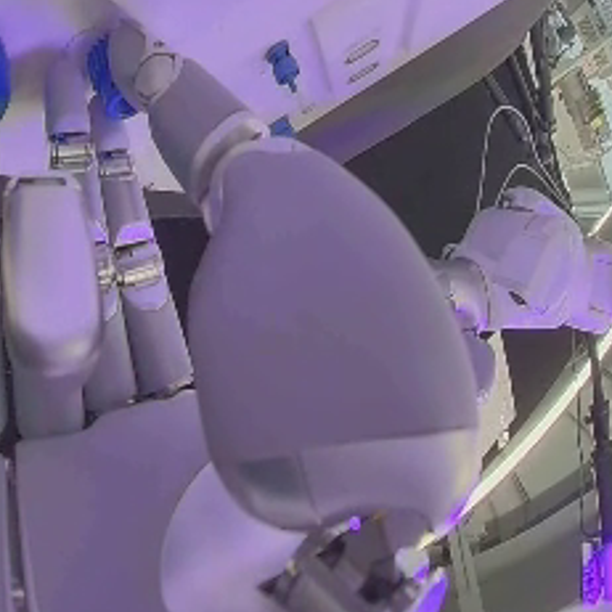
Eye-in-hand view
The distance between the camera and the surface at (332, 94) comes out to 277 mm.
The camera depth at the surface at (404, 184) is 789 mm.
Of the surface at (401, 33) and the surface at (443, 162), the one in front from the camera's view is the surface at (401, 33).
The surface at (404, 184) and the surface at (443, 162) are 99 mm apart.
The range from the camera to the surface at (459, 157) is 762 mm.
